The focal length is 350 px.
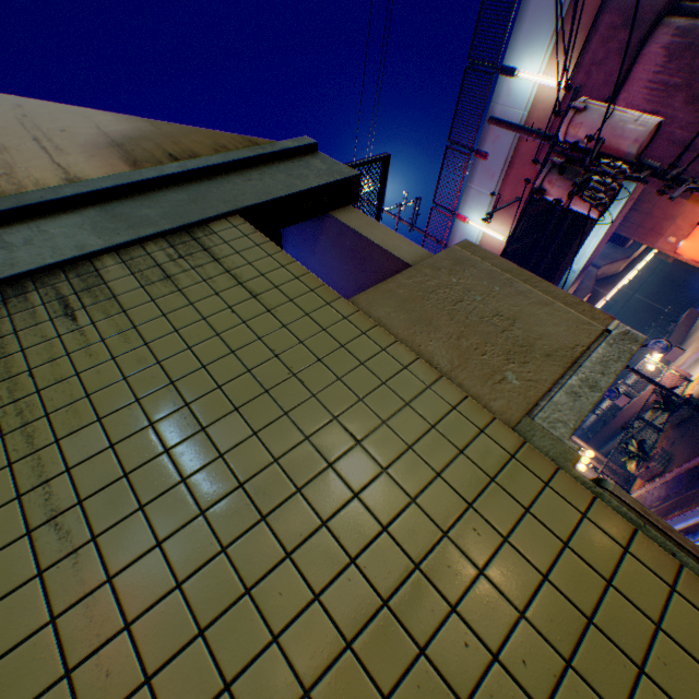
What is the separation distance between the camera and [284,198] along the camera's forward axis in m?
2.59

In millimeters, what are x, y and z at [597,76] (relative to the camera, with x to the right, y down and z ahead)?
(6576, -7212, 9250)

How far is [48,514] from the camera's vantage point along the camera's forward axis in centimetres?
109

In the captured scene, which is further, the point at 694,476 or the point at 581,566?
the point at 694,476

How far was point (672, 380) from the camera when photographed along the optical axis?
768 inches

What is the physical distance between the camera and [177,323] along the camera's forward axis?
168 centimetres

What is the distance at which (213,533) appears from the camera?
109 cm

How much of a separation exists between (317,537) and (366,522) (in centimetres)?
16

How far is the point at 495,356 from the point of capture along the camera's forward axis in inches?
68.5

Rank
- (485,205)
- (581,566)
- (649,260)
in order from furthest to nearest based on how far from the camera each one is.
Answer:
1. (649,260)
2. (485,205)
3. (581,566)

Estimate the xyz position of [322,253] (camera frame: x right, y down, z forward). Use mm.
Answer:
(-254, -906, 3312)

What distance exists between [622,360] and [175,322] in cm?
224

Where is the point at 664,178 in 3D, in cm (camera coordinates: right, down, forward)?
(649, -352, 720)

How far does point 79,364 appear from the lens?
1484 mm

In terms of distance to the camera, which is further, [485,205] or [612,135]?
[485,205]

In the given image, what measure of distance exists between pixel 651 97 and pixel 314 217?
11.1 m

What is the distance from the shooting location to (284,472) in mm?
1229

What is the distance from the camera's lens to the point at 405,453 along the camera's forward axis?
1.31m

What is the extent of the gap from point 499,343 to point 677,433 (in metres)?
18.3

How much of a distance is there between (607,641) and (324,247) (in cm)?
302

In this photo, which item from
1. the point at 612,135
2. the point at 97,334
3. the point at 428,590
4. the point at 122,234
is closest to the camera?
the point at 428,590

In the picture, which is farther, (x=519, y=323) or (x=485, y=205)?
(x=485, y=205)

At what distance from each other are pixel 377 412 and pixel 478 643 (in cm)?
76
